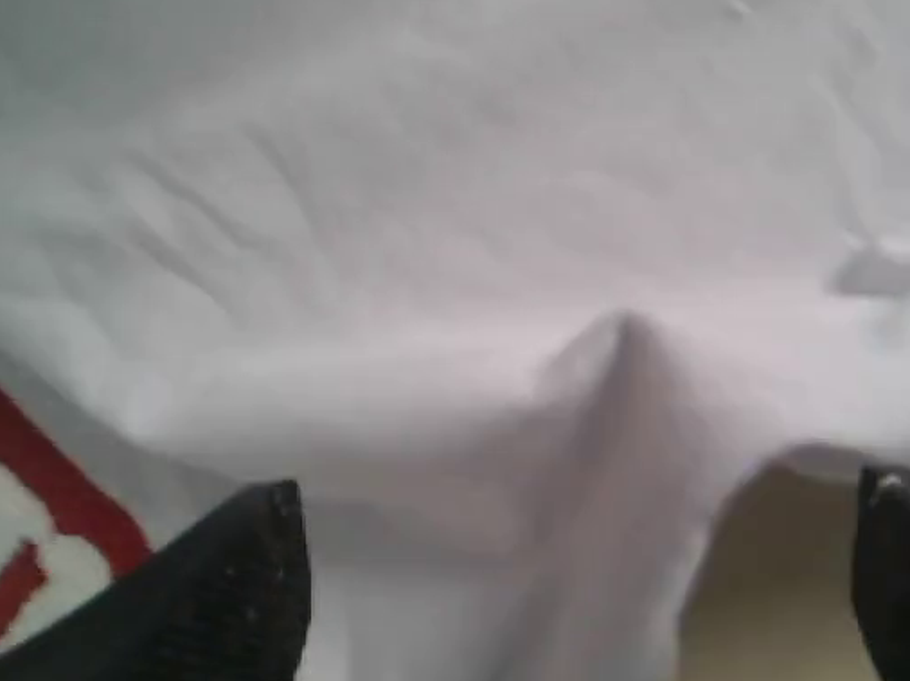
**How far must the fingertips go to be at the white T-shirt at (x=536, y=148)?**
0.094 metres.

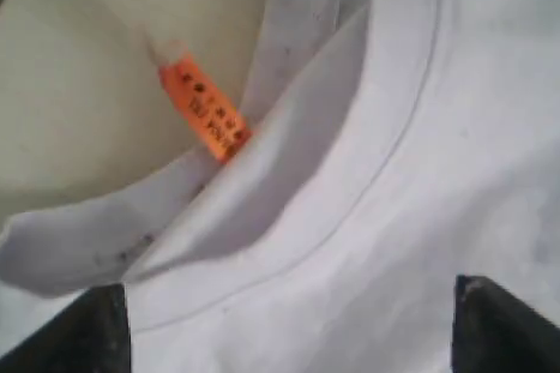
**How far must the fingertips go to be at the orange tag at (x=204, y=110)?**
0.082 metres.

